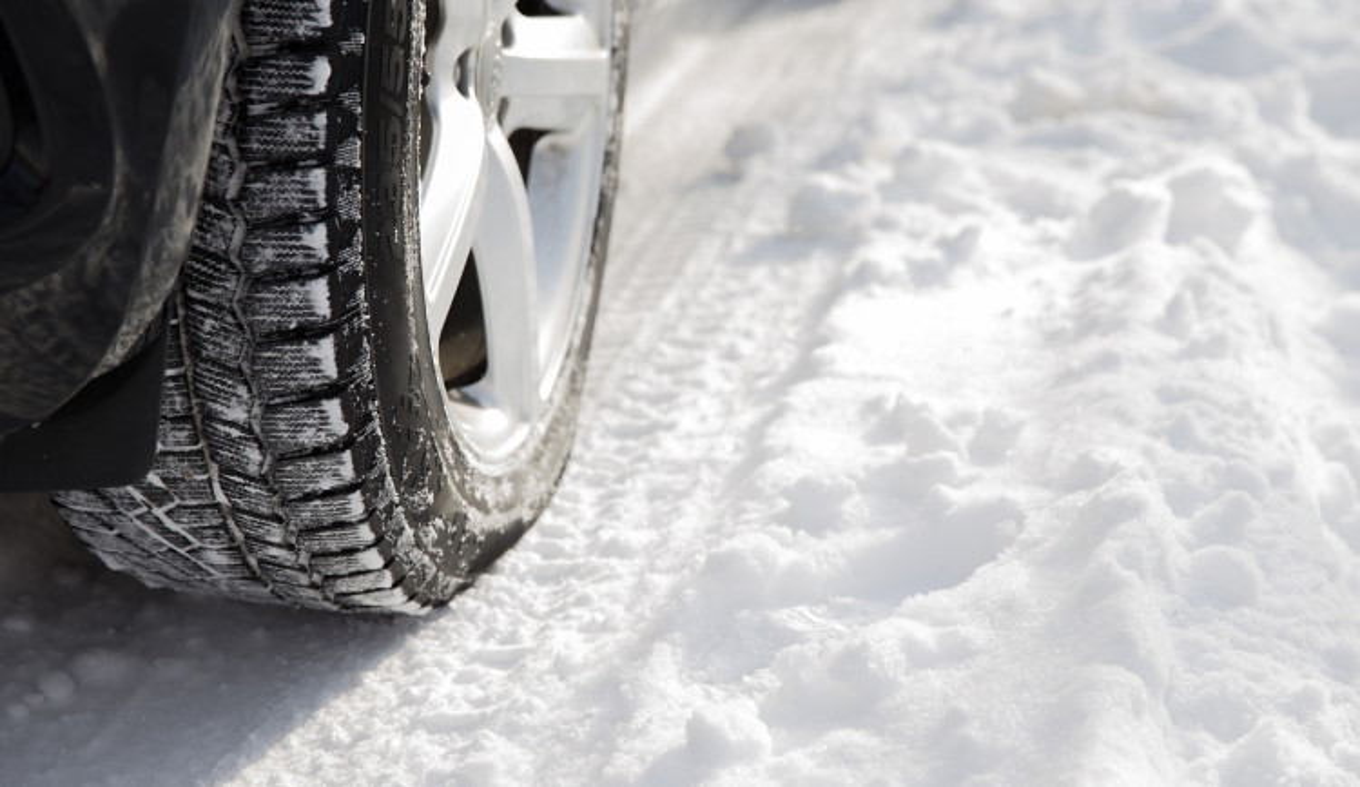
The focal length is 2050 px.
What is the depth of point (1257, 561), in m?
1.144
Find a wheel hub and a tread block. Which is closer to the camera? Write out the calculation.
Wheel hub: pixel (490, 71), depth ≈ 116.6 cm
Tread block: pixel (300, 247), depth ≈ 95.5 cm
Comparison: 95.5 < 116.6
Closer: tread block
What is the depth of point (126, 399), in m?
0.928
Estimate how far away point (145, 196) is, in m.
0.880
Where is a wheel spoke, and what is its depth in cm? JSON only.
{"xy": [506, 287], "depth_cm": 122.6}
